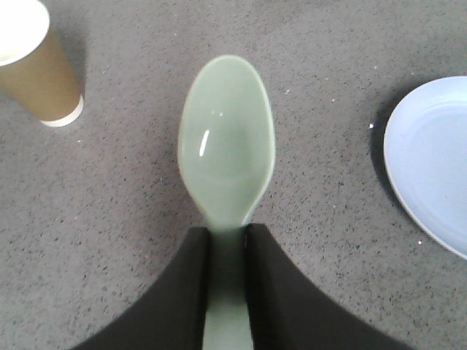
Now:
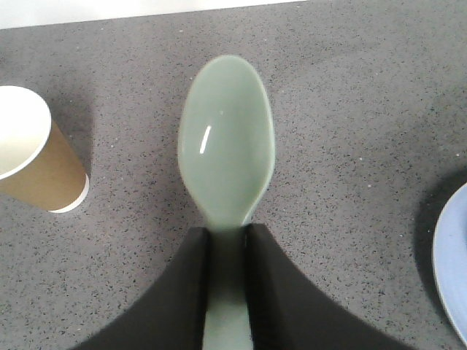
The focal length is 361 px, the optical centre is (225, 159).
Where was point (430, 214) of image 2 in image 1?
[386, 122]
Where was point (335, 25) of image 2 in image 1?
out of view
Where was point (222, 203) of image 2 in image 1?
moved
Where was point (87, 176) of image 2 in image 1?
[81, 97]
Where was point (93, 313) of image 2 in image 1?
[88, 204]
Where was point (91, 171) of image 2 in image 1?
[85, 93]
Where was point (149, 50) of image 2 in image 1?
out of view
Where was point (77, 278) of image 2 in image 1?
[73, 177]
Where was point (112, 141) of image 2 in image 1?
[103, 68]
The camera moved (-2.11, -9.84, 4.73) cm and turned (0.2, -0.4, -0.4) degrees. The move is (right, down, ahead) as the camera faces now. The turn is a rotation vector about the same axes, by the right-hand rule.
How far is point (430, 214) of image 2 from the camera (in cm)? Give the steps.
Match in image 1: (386, 122)
Lens distortion: small
Without the rotation = (386, 122) rotated by (-0.2, 0.4, 0.4) degrees = (389, 124)
Disparity in y = 124 - 214 = -90 px
Pixels from centre = 124 - 159 = -35 px
Depth = (focal length * move down - pixels from centre * move ahead) / disparity = (361 * (-9.84) - (-35) * 4.73) / (-90) = (-3552.24 - (-165.55)) / (-90) = -3386.69 / (-90) = 37.6 cm
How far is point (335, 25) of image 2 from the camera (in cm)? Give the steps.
Match in image 1: out of view, so can't triangulate
Depth by eye: about 50.5 cm
